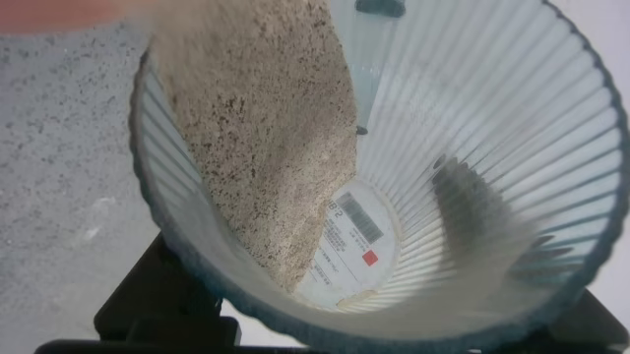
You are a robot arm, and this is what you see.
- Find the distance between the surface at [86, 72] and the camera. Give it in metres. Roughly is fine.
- 0.19 metres or so.
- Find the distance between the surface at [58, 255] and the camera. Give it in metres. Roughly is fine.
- 0.28 metres or so.
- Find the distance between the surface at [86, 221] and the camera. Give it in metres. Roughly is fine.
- 0.28 metres or so.
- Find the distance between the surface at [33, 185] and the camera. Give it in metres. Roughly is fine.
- 0.20 metres or so.
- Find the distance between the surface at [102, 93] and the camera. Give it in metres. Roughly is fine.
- 0.21 metres or so.
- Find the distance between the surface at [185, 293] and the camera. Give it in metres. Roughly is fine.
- 0.07 metres or so.
